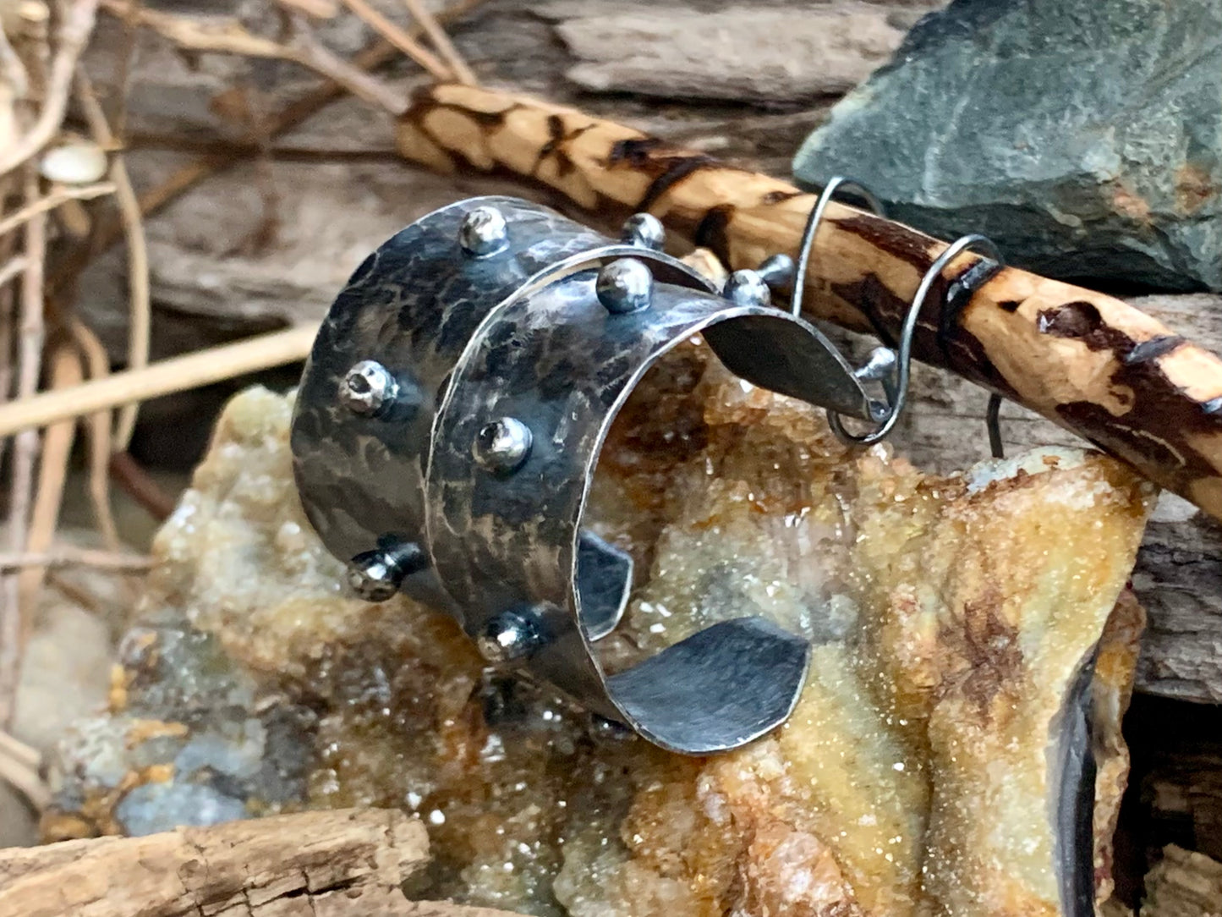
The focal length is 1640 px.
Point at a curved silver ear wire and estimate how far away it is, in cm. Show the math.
Position in the image: (908, 343)
Opposite edges: (859, 445), (972, 235)
Span in pixels = √((972 − 859)² + (445 − 235)²) = 238 px
Physical span ≈ 1.4 cm
Distance = focal length × physical span / span in pixels = 1640 × 1.4 / 238 = 9.6 cm
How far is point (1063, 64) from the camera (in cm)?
10.9
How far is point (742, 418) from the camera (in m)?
0.100
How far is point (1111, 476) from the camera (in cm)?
9.0
